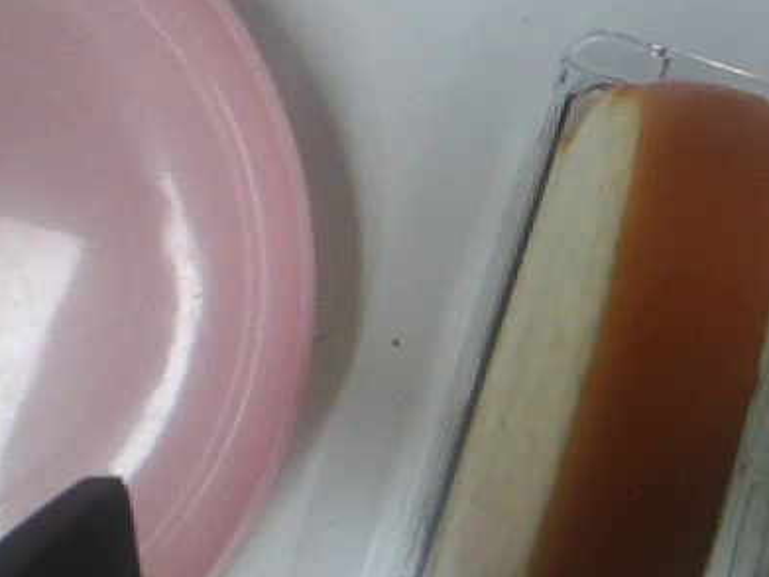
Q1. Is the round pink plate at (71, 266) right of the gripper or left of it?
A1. left

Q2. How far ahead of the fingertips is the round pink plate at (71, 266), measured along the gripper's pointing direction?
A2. 4.0 in

